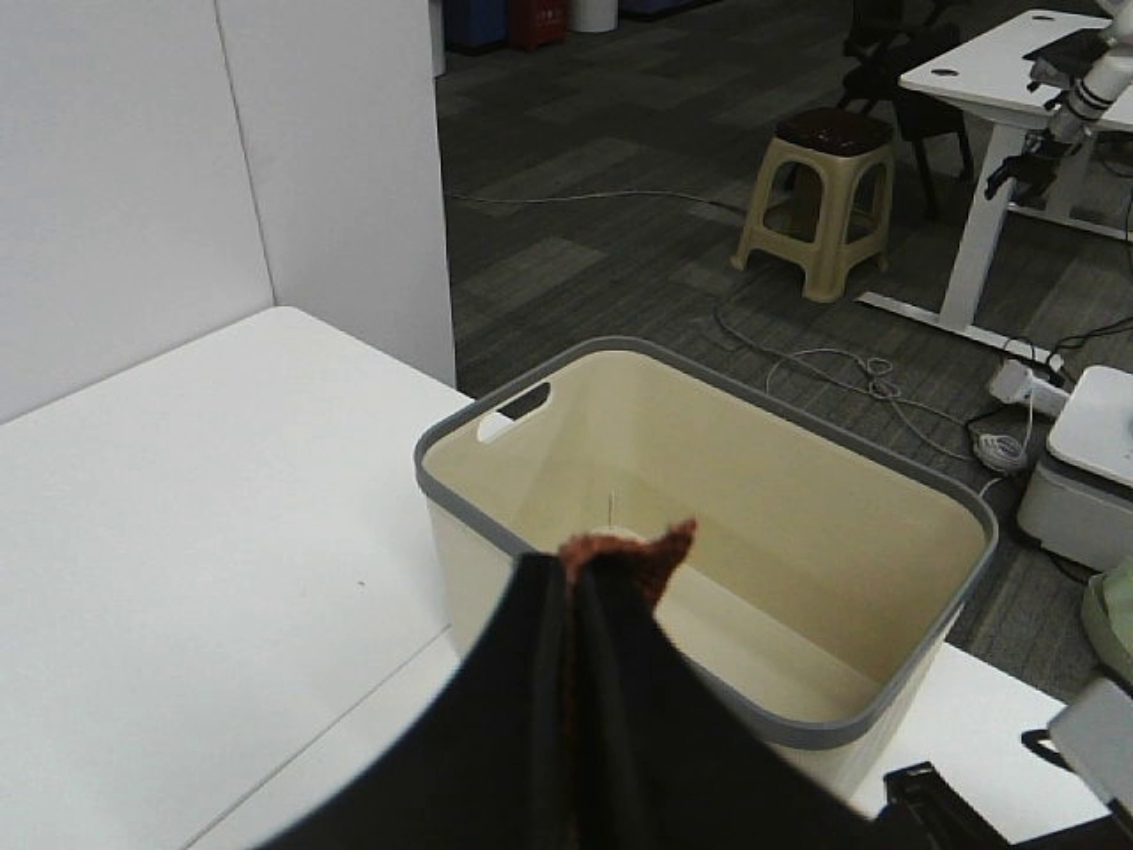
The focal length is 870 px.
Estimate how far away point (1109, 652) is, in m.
1.67
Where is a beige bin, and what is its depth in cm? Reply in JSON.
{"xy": [811, 602], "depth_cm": 72.7}
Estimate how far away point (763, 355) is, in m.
2.55
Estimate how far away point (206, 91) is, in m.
1.08
